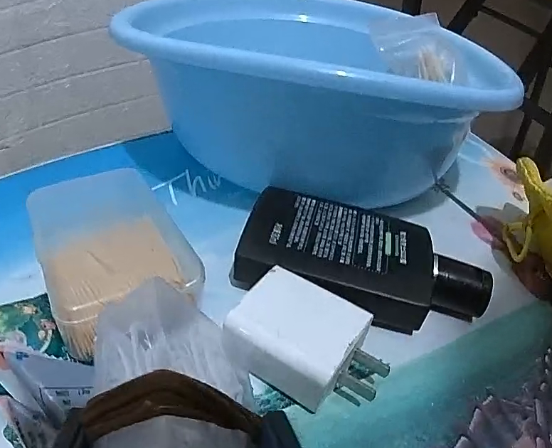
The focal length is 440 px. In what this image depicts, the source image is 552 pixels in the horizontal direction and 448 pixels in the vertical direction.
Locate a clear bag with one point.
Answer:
(421,52)

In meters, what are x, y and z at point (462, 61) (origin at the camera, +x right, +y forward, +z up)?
(0.143, 0.290, 0.124)

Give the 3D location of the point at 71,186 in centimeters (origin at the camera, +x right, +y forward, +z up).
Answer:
(-9.7, 19.5, 2.1)

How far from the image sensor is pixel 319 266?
180 mm

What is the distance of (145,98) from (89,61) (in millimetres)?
130

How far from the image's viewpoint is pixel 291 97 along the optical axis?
0.181 meters

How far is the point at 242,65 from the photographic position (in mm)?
162

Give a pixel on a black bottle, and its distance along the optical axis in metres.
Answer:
(357, 259), 0.186 metres

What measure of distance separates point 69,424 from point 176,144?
0.235 meters

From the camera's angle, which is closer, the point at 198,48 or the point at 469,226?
the point at 198,48

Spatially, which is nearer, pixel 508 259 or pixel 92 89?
pixel 508 259

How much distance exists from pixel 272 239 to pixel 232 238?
0.135ft

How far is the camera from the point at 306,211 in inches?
8.13

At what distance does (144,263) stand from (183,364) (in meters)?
0.078

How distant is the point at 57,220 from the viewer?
0.179 m

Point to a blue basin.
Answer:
(314, 109)

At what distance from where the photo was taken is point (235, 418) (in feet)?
0.330

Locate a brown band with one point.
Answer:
(169, 393)

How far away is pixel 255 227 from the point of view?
19.2cm

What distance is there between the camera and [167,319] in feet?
0.401

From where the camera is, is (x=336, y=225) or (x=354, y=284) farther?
(x=336, y=225)

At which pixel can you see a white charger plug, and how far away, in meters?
(300, 344), 0.145 meters
